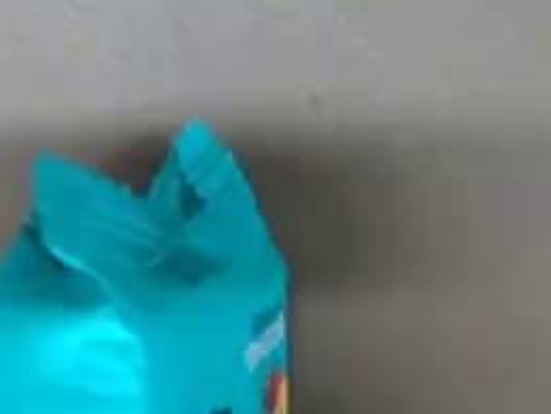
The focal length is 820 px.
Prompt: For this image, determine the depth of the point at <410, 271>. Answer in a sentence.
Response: The z-distance from the camera to the point at <410, 271> is 156 millimetres.

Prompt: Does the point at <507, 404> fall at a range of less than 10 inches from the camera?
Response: Yep

